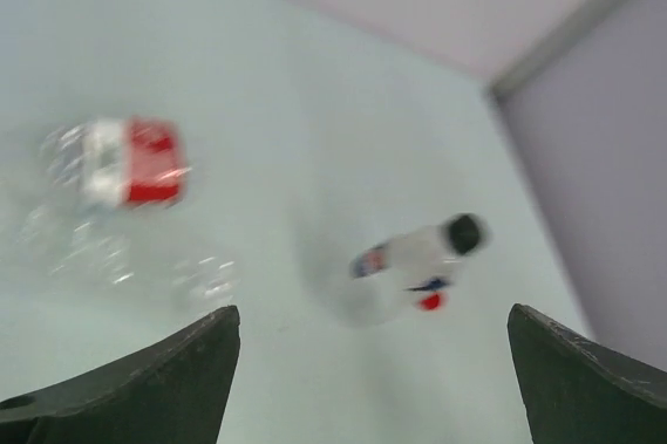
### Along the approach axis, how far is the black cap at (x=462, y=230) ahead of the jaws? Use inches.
6.2 in

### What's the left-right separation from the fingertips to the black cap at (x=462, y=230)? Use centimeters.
right: 6.5 cm

